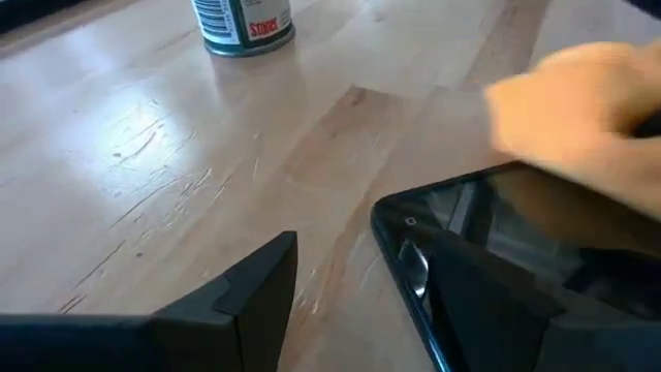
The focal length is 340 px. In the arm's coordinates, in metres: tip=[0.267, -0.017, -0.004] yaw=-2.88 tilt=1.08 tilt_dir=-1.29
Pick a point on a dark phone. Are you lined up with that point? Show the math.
Dark phone: pixel (508, 264)
Spot straight below the gripper: (362, 283)
Offset right in the picture ≈ 0.033 m
Offset up in the picture ≈ -0.020 m (measured parallel to the ground, though from here the point appears above the landing spot)
Picture right, in the arm's axes = (cos(yaw), sin(yaw)) = (cos(-2.88), sin(-2.88)) = (-0.966, -0.259)
Picture up, in the arm's axes = (-sin(yaw), cos(yaw)) = (0.259, -0.966)
Move = offset right × picture right + offset up × picture up = 0.033 × (-0.966, -0.259) + (-0.020) × (0.259, -0.966) = (-0.037, 0.011) m
Goal = tip + move = (0.267, -0.017) + (-0.037, 0.011) = (0.230, -0.006) m
Distance to move = √((-0.037)² + 0.011²) = 0.039 m
Lined up (within 0.02 m)? 0.039 ≥ 0.02, so no
